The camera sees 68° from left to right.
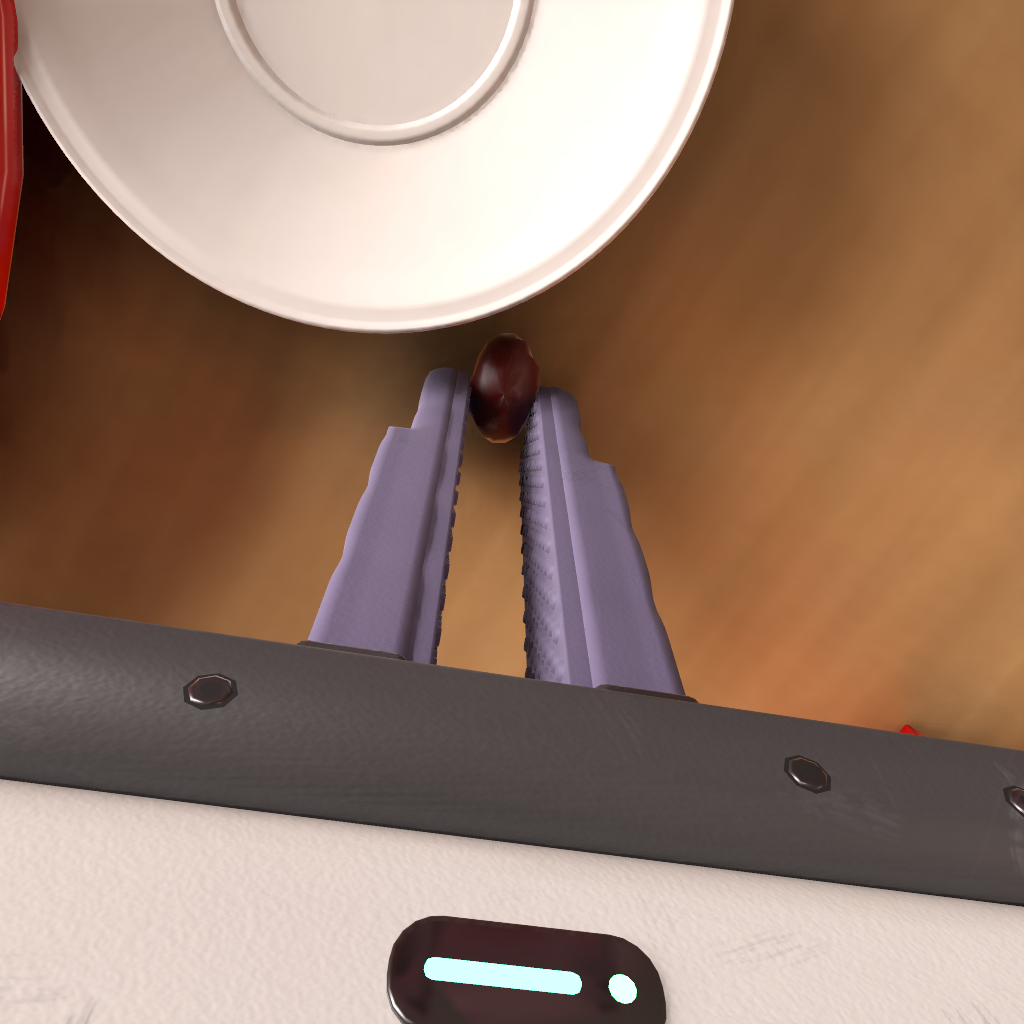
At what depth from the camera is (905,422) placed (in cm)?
22.2

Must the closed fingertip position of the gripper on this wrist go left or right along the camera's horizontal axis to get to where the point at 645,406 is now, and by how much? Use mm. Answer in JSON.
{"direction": "right", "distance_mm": 42}

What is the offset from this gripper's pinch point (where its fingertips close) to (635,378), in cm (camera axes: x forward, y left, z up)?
(0.7, -3.9, 1.3)

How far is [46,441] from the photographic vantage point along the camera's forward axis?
211 mm

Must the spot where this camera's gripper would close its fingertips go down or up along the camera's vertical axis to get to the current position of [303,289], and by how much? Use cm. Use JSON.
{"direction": "up", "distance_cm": 2.4}

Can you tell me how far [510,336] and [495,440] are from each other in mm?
27

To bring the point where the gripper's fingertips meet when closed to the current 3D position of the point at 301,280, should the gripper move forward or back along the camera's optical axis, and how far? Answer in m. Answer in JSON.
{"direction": "back", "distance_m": 0.039}

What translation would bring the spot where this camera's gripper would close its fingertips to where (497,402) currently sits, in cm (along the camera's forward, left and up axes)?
(-1.5, -0.1, 0.3)

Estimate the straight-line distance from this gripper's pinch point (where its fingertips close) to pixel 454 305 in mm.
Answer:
44

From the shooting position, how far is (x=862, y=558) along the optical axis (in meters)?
0.23

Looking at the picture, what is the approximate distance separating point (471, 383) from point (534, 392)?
17mm

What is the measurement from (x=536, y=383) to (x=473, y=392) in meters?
0.02

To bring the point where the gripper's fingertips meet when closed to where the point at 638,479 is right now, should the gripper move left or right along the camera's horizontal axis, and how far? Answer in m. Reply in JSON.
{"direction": "right", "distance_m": 0.041}

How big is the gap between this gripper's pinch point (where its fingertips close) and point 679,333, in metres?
0.06

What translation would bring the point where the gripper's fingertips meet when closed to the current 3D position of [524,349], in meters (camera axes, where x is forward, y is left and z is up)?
(-0.014, -0.007, 0.016)

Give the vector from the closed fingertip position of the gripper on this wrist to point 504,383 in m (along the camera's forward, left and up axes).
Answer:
(-0.017, -0.002, 0.007)

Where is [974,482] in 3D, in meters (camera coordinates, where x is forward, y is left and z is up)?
(0.228, -0.139, 0.009)

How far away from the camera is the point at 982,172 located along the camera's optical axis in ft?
0.67

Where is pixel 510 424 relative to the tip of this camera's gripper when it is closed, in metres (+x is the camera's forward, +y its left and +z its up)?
(-0.011, -0.004, -0.003)

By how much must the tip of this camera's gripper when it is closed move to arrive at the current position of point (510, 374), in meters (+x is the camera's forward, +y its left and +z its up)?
(-0.017, -0.004, 0.009)
